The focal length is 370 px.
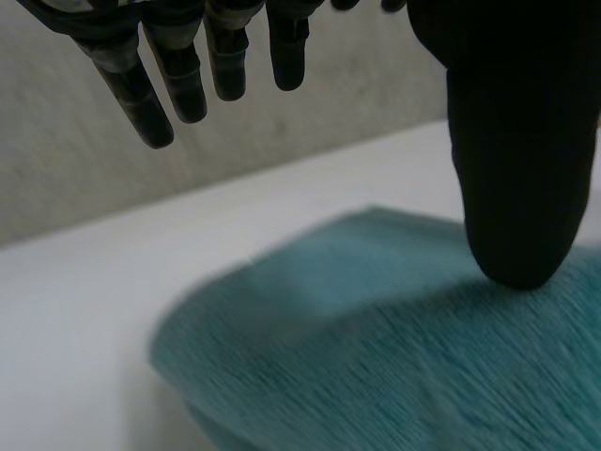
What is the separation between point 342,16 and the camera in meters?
0.70

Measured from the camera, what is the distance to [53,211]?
21.78 inches

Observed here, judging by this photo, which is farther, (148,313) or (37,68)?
(37,68)

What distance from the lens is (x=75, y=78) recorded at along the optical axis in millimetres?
521

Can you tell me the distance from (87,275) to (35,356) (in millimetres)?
133

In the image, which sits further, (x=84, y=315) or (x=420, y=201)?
(x=420, y=201)

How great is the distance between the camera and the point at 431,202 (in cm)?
43.8

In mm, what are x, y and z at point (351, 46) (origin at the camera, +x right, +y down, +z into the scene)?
(100, -361, 728)

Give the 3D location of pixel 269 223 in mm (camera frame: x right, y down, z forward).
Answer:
(-40, -7, 462)

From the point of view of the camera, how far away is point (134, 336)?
0.29m

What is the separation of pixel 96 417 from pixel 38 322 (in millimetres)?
163

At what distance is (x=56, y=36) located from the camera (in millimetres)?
497

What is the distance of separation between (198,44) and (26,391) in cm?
52.6

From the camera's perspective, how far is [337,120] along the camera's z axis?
76.0cm

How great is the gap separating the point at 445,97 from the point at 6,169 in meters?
0.89

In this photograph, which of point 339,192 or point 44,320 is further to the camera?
point 339,192

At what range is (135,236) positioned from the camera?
49.5cm

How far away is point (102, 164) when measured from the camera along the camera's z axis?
568mm

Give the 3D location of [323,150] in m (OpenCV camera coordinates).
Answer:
(0.046, -0.160, 0.761)

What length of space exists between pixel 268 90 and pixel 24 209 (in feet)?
1.41

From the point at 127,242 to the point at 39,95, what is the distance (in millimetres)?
245

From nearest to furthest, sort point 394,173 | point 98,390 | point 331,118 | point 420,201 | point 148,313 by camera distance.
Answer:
point 98,390
point 148,313
point 420,201
point 394,173
point 331,118

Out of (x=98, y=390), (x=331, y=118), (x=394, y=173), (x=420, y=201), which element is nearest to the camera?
(x=98, y=390)
